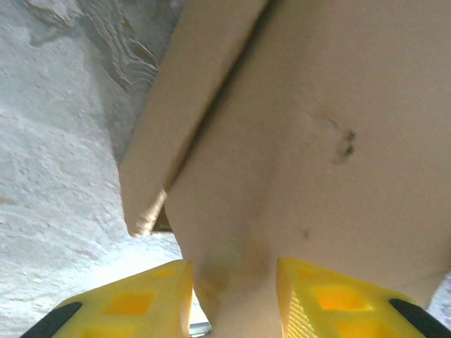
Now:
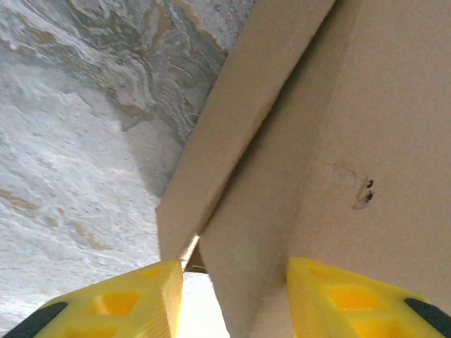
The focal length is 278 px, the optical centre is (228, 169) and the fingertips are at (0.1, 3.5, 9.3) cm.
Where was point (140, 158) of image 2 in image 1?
[58, 89]
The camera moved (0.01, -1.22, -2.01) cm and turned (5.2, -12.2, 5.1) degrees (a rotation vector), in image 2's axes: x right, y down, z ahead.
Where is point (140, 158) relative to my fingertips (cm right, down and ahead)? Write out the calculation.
Match in image 1: (58, 89)
Lens distortion: small
Without the rotation = (58, 89) rotated by (-5.2, 12.2, -5.1) degrees = (129, 133)
Parallax in y = 133 - 158 = -25 px
Pixels from centre = 133 - 169 = -36 px
Depth = (focal length * move down - pixels from centre * move ahead) / parallax = (278 * (-1.22) - (-36) * (-2.01)) / (-25) = (-339.16 - 72.36) / (-25) = -411.52 / (-25) = 16.5 cm
Right of the camera = (x - centre x) * depth / focal length = (140 - 228) * 16.5 / 278 = -5.2 cm
Down from the camera = (y - centre y) * depth / focal length = (158 - 169) * 16.5 / 278 = -0.7 cm
Offset = (right, down, depth) - fingertips = (-5.2, -0.7, 16.5) - (0.1, 3.5, 9.3) = (-5.3, -4.2, 7.2) cm
Is that point where the fingertips would close? no
